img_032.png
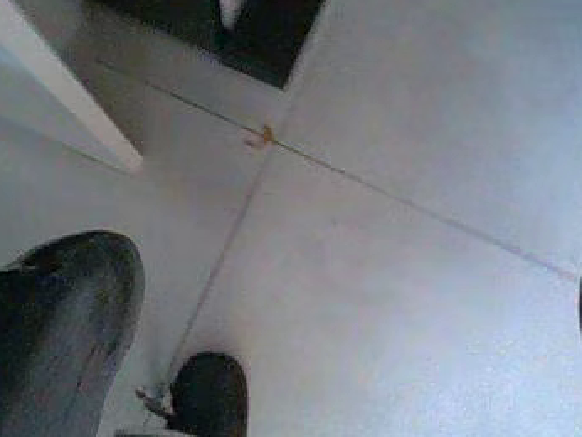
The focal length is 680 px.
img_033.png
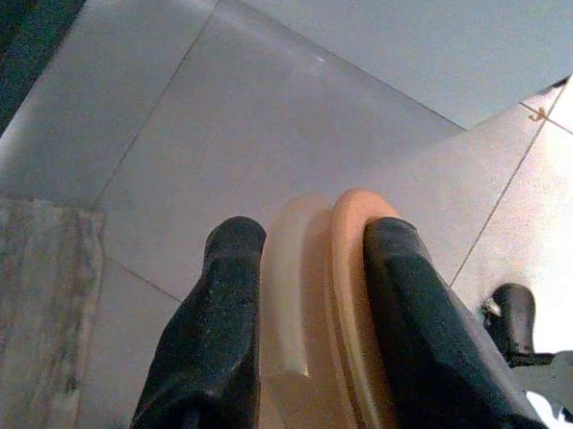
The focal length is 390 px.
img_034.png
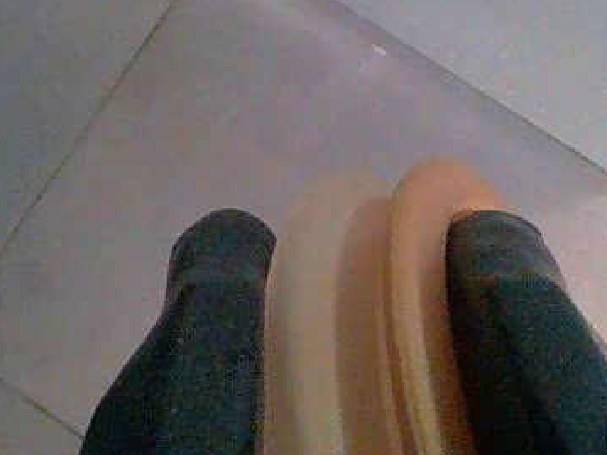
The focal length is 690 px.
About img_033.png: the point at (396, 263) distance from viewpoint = 72 mm.
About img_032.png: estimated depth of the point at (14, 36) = 333 mm.
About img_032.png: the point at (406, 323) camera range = 642 mm.
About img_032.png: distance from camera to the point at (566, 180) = 666 mm.
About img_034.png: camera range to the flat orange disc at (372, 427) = 68 mm.
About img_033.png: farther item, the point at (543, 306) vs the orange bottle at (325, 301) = The point at (543, 306).
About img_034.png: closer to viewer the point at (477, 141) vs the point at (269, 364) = The point at (269, 364).
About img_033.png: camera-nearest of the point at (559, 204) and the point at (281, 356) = The point at (281, 356).
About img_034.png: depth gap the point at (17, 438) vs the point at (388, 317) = 588 mm.
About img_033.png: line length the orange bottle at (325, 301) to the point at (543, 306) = 694 mm.
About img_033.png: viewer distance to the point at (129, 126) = 679 mm.
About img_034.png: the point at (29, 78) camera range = 698 mm.
